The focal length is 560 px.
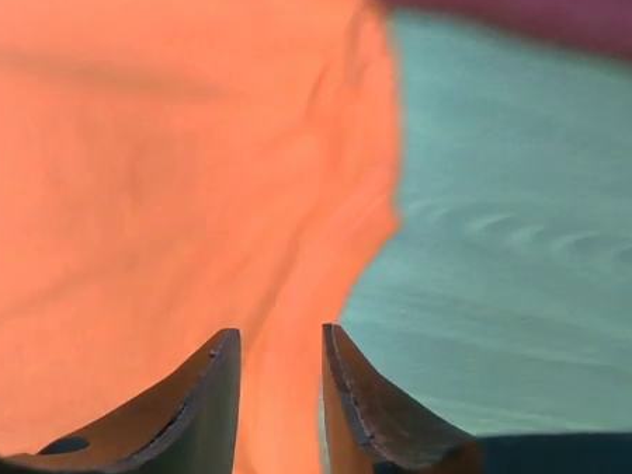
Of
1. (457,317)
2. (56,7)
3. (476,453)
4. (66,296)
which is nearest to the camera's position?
(476,453)

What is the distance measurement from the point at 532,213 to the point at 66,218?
0.21m

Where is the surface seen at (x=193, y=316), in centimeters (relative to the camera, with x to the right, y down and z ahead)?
(-5.6, 3.6, 24.8)

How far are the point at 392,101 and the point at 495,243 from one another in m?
0.08

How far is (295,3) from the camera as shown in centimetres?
22.7

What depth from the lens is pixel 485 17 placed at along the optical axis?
0.23 metres

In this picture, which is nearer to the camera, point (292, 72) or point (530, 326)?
point (292, 72)

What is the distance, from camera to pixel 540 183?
0.26 m

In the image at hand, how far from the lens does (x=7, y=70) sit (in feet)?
0.71

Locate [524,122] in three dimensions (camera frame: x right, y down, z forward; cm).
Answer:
(9.2, -5.0, 25.1)

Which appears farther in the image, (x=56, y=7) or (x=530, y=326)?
(x=530, y=326)

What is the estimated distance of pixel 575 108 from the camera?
0.830 feet

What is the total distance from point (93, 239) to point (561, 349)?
0.23 meters

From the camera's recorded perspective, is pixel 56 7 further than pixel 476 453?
Yes

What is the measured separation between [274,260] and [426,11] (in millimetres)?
122

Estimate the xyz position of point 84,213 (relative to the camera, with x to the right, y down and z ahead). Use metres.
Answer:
(-0.098, -0.010, 0.232)

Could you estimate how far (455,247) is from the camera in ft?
0.85

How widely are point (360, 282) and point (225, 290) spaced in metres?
0.06

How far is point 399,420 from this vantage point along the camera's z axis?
0.08 metres

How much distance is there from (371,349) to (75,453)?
20.8cm

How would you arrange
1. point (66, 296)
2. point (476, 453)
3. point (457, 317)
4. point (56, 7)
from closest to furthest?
point (476, 453) < point (56, 7) < point (66, 296) < point (457, 317)

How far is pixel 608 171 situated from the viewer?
0.860 feet

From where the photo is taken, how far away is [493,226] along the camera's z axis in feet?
0.85
